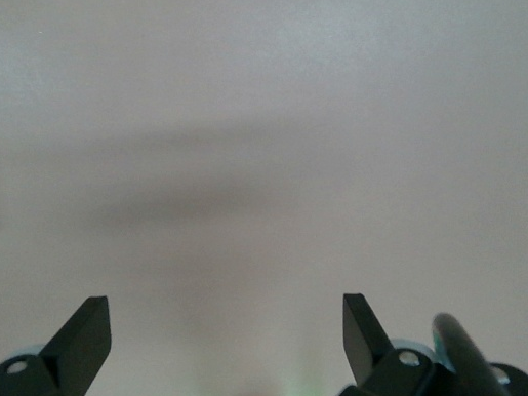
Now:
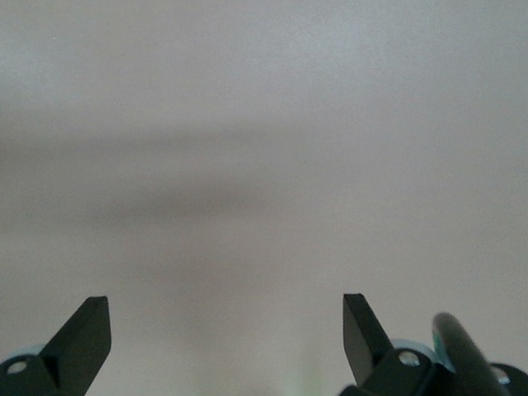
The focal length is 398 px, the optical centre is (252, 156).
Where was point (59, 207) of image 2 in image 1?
[52, 203]
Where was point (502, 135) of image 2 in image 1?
[498, 119]
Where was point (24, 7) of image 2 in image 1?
[9, 1]
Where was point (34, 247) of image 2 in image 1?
[28, 244]
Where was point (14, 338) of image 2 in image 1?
[12, 335]
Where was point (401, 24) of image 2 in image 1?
[392, 7]
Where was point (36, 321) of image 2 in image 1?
[33, 318]
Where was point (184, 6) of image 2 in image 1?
out of view
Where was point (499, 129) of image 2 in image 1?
[495, 113]
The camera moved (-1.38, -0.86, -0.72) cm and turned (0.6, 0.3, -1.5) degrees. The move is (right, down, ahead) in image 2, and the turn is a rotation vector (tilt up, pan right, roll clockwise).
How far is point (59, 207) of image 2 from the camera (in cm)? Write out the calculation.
Same point in image 1: (52, 203)
Lens distortion: small
Corrected for the turn = (52, 203) rotated by (-0.6, -0.3, 1.5) degrees = (48, 202)
Shift in x = 48 − 59 = -11 px
Pixels from centre = 48 − 252 = -204 px
Depth = (focal length × move right − pixels from centre × move ahead) / shift = (398 × (-1.38) − (-204) × (-0.72)) / (-11) = (-549.24 − 146.88) / (-11) = -696.12 / (-11) = 63.3 cm
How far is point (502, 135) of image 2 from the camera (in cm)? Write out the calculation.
Same point in image 1: (498, 119)
Lens distortion: small
Corrected for the turn = (498, 119) rotated by (-0.6, -0.3, 1.5) degrees = (496, 130)
Shift in x = 496 − 502 = -6 px, too small to triangulate
Depth ≈ 58.0 cm
